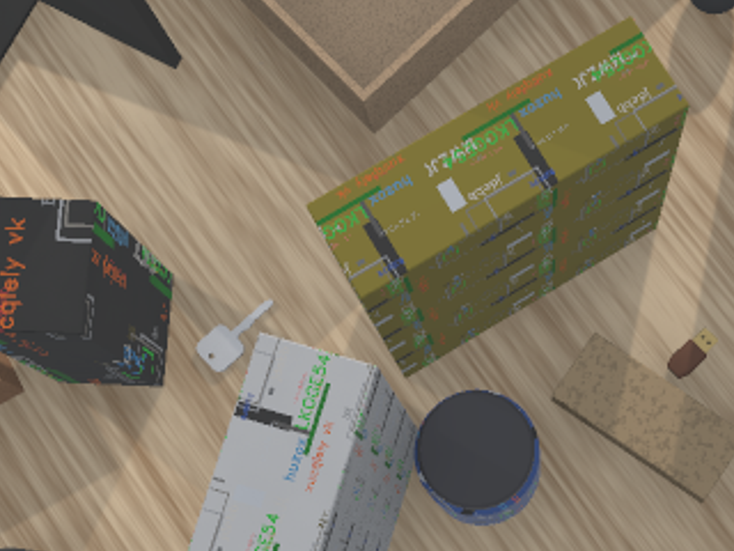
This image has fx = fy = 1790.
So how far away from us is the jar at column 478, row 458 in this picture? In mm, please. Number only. 1022
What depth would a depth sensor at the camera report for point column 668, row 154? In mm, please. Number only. 968
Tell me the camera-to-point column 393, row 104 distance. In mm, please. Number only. 1170
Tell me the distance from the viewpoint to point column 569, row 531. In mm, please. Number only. 1128
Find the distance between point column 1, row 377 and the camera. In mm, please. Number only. 1132
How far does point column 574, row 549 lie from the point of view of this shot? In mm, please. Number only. 1125
